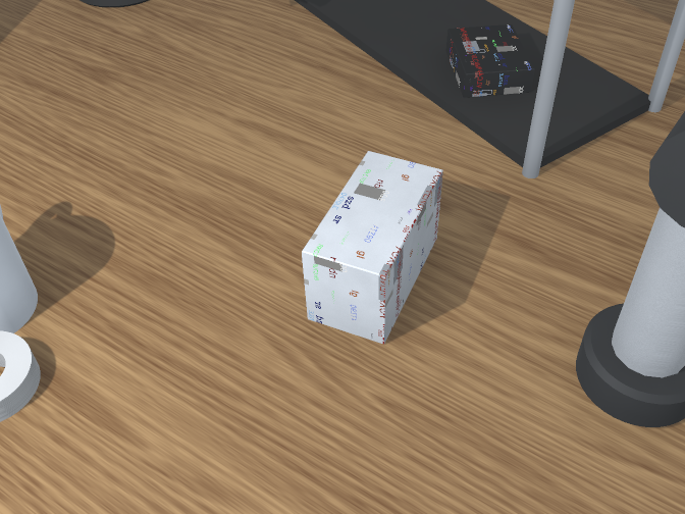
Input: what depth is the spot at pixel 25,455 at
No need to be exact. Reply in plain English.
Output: 490 millimetres from the camera.
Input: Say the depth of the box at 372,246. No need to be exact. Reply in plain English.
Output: It's about 510 millimetres away.
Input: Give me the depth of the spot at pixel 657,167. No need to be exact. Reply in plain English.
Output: Approximately 369 millimetres.
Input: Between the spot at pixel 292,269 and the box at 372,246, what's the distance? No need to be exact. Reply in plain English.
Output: Just about 106 millimetres.
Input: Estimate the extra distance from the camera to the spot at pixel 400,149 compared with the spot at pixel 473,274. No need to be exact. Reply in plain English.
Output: Something like 109 millimetres.
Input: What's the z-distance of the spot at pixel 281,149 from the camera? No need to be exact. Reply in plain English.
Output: 701 millimetres or so.
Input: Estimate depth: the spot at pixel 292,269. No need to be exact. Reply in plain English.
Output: I'd say 596 millimetres.
